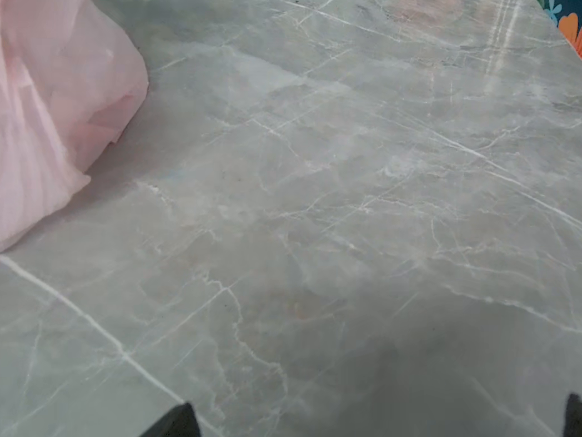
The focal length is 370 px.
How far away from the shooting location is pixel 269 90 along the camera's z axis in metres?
0.274

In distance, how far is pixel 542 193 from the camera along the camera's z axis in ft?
0.644

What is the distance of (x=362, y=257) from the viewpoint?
0.196 meters

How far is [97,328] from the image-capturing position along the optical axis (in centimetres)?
20.2

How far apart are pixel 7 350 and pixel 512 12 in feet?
1.314

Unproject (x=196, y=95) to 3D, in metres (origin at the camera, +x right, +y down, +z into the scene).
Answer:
(-0.061, -0.080, 0.280)

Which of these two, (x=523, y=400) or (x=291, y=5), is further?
(x=291, y=5)

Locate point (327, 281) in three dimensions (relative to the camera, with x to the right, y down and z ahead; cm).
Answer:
(2.1, 3.0, 19.3)

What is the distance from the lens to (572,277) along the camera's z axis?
16.9 centimetres

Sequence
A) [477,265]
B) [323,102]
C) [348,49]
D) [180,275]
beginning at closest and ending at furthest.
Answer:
1. [477,265]
2. [180,275]
3. [323,102]
4. [348,49]

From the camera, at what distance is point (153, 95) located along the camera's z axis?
11.23 inches

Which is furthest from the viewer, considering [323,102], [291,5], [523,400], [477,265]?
[291,5]

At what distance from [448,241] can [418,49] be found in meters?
0.164

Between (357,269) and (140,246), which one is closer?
(357,269)

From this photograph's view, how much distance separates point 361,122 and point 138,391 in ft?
0.603

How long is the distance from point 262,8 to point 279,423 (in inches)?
11.76

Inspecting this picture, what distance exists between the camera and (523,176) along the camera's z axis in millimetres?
205

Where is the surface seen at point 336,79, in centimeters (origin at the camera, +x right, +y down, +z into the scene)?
(3.6, -9.6, 27.2)

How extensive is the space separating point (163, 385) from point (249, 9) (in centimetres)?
27.9

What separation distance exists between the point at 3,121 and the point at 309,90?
0.537 feet

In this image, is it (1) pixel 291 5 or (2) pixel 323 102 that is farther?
(1) pixel 291 5

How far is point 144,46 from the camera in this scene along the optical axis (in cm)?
31.7

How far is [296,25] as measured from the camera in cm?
31.2
